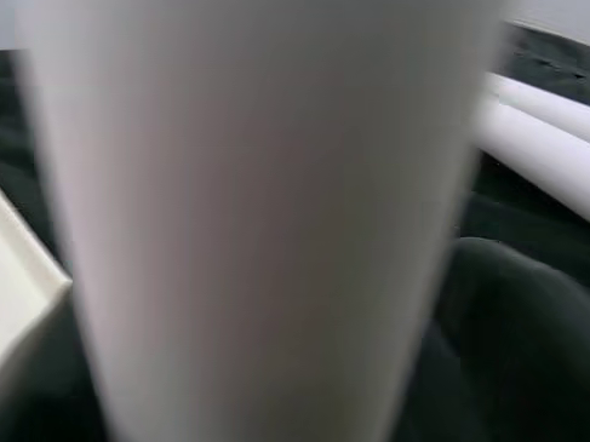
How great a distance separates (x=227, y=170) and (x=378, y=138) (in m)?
0.017

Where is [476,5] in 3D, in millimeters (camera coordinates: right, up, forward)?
(20, 23, 53)

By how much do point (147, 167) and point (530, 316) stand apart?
57 mm

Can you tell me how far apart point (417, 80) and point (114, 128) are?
0.033m

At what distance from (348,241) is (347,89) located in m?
0.017

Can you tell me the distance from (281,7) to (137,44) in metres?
0.015

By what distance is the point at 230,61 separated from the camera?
0.048 meters

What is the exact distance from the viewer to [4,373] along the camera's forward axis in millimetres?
60

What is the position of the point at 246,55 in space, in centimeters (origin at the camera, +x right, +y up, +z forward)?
(-0.5, 1.7, 4.8)

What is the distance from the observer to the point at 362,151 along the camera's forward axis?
0.053 metres

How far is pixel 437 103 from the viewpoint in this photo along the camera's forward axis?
5.5 cm

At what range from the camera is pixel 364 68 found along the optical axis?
0.163ft

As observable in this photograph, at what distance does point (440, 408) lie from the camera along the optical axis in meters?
0.076

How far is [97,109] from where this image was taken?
50 mm

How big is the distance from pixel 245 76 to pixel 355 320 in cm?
3.4

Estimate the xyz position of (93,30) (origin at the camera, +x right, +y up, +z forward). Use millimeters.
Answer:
(-20, 19, 47)

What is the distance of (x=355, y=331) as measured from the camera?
6.4cm

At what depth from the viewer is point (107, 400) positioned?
6.3 centimetres
